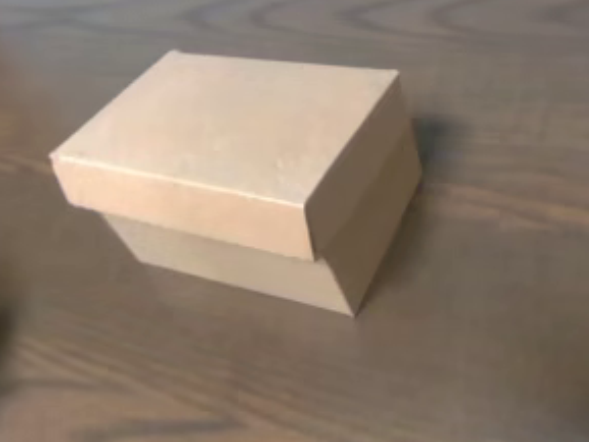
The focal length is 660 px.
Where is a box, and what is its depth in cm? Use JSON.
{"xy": [243, 161], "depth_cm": 38.7}
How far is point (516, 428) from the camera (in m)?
0.37
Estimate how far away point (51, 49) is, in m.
0.77
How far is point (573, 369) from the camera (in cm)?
38.5
